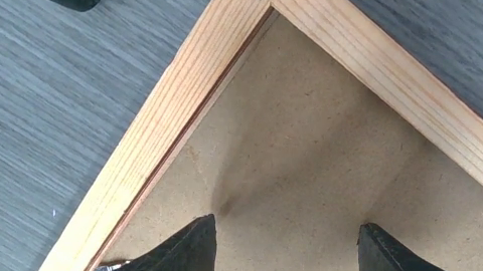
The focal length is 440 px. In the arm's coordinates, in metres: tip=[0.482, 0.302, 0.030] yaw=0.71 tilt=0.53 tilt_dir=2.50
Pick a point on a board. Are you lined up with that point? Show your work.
Board: at (297, 170)
Going straight down, the gripper lands at: (288, 213)
Error right in the image ≈ 0.003 m
Error up in the image ≈ 0.017 m
Image right, in the arm's axes = (cos(yaw), sin(yaw)) = (cos(0.71), sin(0.71)) = (0.758, 0.652)
Image up, in the arm's axes = (-sin(yaw), cos(yaw)) = (-0.652, 0.758)
Move = error right × image right + error up × image up = 0.003 × (0.758, 0.652) + 0.017 × (-0.652, 0.758) = (-0.009, 0.015) m
Target = tip + move = (0.482, 0.302) + (-0.009, 0.015) = (0.473, 0.317) m
Length of the move = √((-0.009)² + 0.015²) = 0.017 m
Lined up (within 0.02 m)? 0.017 < 0.02, so yes
